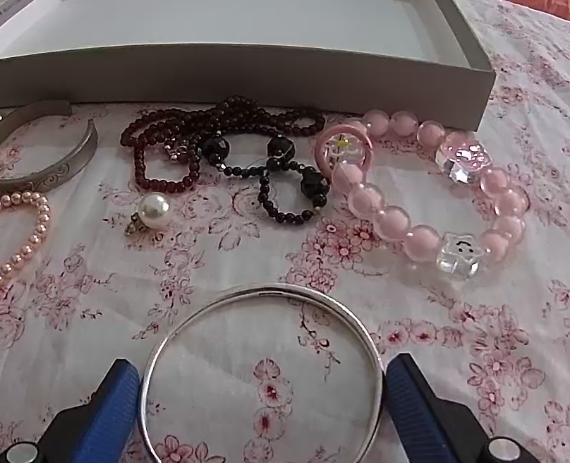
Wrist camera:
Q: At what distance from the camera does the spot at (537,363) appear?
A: Close to 12 cm.
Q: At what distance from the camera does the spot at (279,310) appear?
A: Close to 14 cm.
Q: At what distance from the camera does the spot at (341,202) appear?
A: Close to 17 cm.
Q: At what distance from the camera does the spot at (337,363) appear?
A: Close to 12 cm.
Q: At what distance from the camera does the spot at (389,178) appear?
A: Close to 18 cm.
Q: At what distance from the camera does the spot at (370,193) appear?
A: Close to 16 cm.
